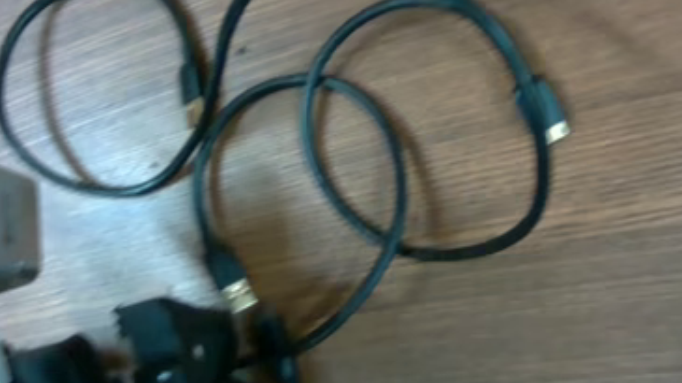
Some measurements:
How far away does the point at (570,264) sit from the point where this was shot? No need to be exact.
248 millimetres.
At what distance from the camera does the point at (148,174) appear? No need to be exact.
314 millimetres.
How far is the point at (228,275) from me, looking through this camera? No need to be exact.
292 millimetres.
